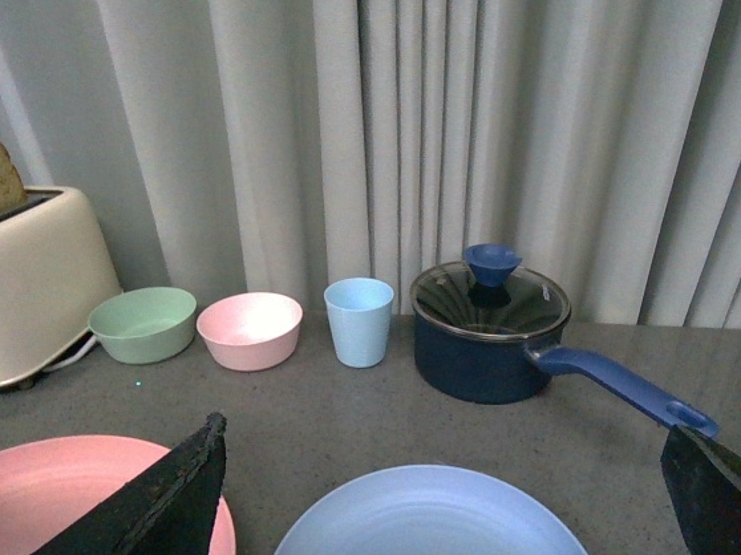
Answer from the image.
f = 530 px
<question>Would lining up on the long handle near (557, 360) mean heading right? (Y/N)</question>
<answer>Y</answer>
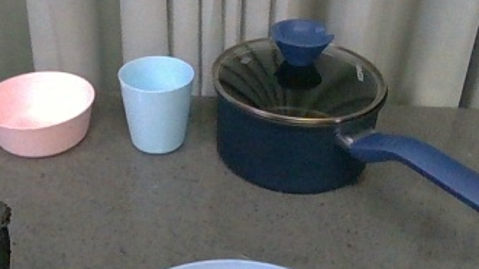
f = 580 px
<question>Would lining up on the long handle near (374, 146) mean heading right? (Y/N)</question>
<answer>Y</answer>
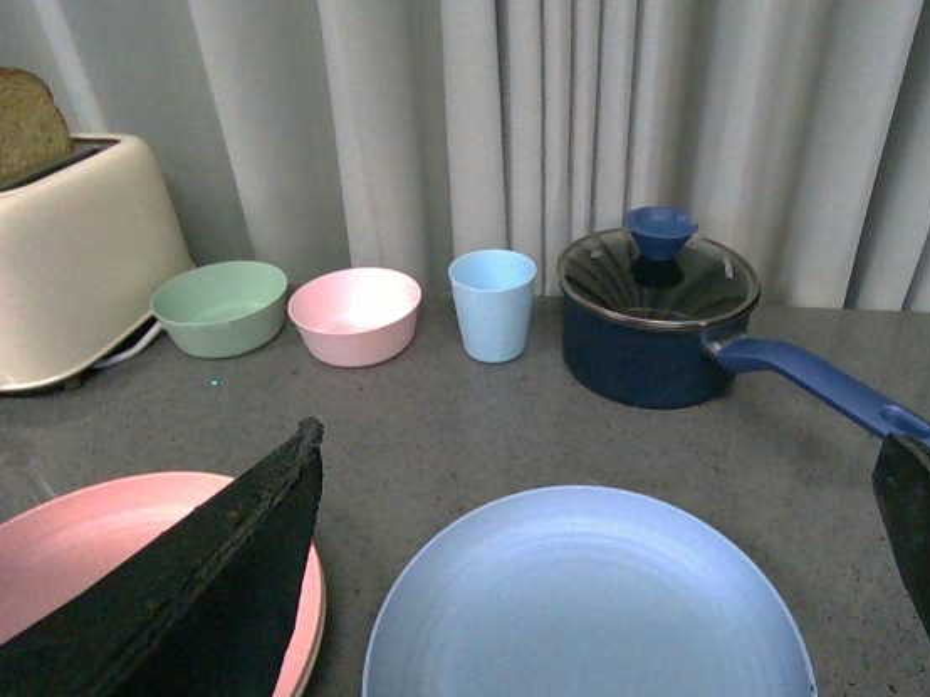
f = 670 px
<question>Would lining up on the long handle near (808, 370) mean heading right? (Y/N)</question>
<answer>Y</answer>
